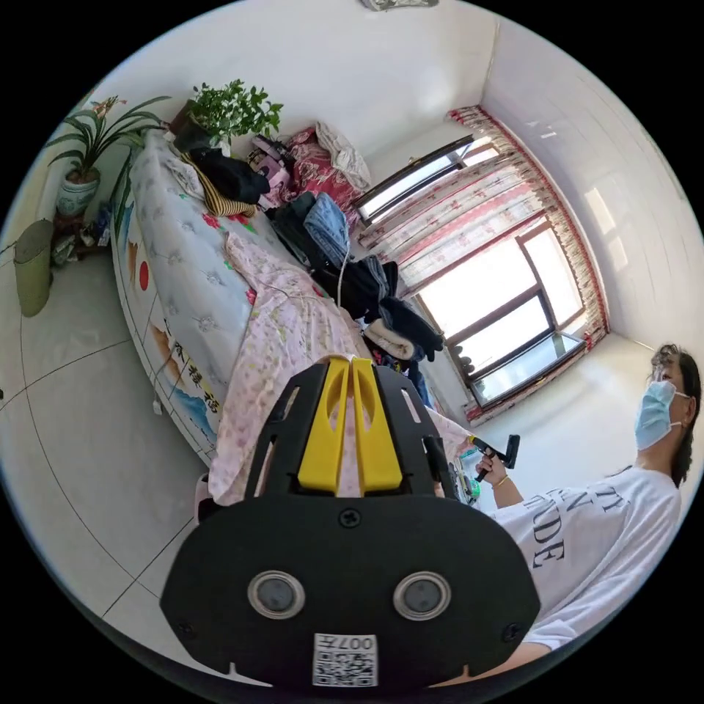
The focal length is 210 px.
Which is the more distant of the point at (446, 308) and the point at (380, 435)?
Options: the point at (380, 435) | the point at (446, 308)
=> the point at (446, 308)
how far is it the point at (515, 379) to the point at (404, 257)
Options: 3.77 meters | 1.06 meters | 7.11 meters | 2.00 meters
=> 2.00 meters
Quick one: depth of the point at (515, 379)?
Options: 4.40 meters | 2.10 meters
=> 2.10 meters
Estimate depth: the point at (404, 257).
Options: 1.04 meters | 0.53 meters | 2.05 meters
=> 2.05 meters
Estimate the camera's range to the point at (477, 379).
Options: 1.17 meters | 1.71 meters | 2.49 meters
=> 2.49 meters
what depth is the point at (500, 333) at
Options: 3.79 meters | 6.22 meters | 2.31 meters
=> 2.31 meters
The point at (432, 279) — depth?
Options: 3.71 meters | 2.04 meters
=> 2.04 meters
